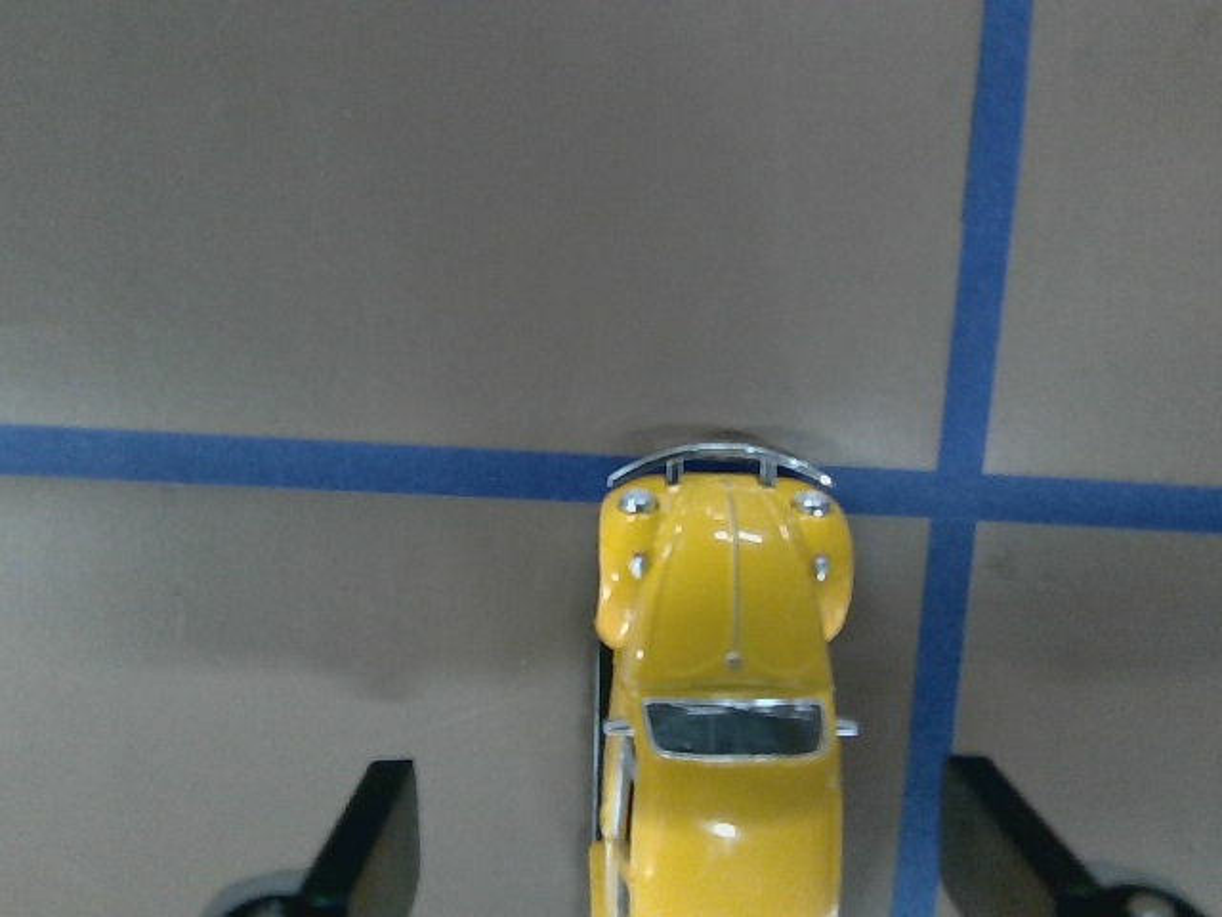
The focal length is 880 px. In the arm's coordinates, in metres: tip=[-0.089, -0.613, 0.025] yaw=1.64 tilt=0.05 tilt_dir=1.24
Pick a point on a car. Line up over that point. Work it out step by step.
Car: at (722, 535)
Spot straight below the gripper: (684, 779)
Offset right in the picture: about 0.008 m
Offset up in the picture: about 0.044 m
Picture right, in the arm's axes = (cos(yaw), sin(yaw)) = (cos(1.64), sin(1.64)) = (-0.069, 0.998)
Picture up, in the arm's axes = (-sin(yaw), cos(yaw)) = (-0.998, -0.069)
Move = offset right * picture right + offset up * picture up = 0.008 * (-0.069, 0.998) + 0.044 * (-0.998, -0.069) = (-0.044, 0.005) m
New position = tip + move = (-0.089, -0.613) + (-0.044, 0.005) = (-0.133, -0.608) m
Length of the move = sqrt((-0.044)^2 + 0.005^2) = 0.044 m
Lined up before moving (within 0.02 m)? 0.044 >= 0.02, so no
